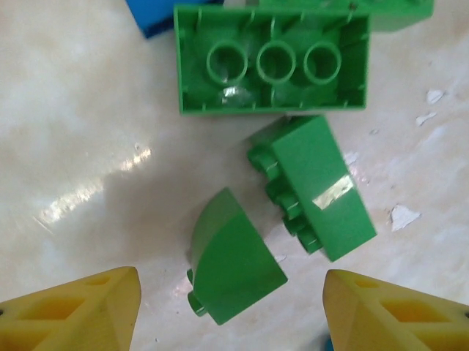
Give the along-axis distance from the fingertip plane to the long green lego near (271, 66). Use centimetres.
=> Looks like 4.5 centimetres.
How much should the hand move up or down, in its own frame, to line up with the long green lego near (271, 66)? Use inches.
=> Shift 2.5 inches up.
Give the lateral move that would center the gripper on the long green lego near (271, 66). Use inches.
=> Should be 0.6 inches to the right.
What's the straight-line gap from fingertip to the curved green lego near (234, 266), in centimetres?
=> 0.5 centimetres from the fingertips.
